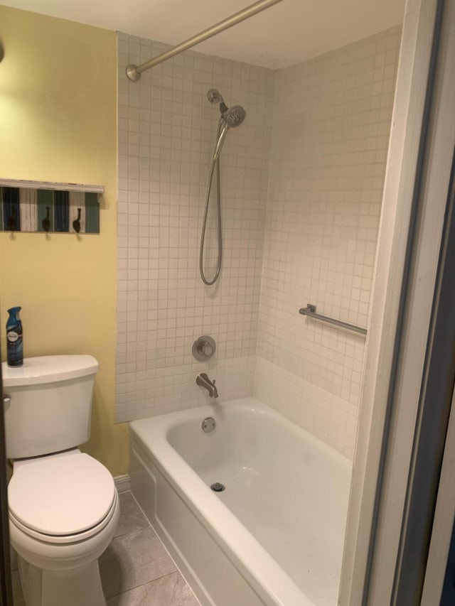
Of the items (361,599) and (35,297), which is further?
(35,297)

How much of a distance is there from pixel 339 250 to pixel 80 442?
144cm

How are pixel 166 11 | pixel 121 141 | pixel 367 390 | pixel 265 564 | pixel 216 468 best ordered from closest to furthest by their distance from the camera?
1. pixel 367 390
2. pixel 265 564
3. pixel 166 11
4. pixel 121 141
5. pixel 216 468

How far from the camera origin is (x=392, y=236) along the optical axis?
66cm

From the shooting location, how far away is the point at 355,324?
2.03 meters

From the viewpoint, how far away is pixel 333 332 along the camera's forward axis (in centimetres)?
215

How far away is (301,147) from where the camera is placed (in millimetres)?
2281

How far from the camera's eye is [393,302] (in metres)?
0.66

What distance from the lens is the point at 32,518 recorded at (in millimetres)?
1523

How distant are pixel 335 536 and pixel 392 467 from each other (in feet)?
5.02

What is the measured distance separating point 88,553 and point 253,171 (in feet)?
6.18

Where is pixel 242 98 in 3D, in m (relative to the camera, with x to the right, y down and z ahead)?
(0.08, -1.03, 2.35)

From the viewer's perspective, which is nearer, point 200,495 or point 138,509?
point 200,495

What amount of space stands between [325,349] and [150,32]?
5.24 feet

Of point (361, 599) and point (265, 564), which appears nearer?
point (361, 599)

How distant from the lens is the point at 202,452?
249 cm

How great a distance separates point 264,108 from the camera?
7.95 ft

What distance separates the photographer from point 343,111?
2031mm

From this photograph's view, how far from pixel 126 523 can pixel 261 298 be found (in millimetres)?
1342

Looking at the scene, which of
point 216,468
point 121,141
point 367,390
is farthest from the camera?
point 216,468

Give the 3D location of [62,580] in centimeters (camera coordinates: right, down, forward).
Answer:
(-56, 94, 158)

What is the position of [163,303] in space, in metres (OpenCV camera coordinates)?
(-0.32, 0.00, 2.35)

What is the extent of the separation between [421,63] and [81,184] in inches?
66.3
